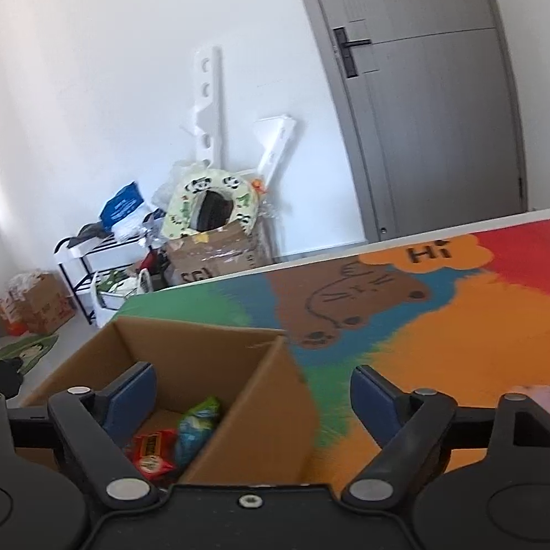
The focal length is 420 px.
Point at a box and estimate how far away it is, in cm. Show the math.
Position in the image: (218, 252)
Edge pixels: (171, 261), (269, 239)
Apparent span = √((269 − 171)² + (261 − 239)²) = 100 px
True span ≈ 45.5 cm
Distance = focal length × true span / apparent span = 420 × 45.5 / 100 = 191.1 cm
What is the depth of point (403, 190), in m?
1.810
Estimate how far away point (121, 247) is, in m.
2.053
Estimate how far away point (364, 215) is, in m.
1.902
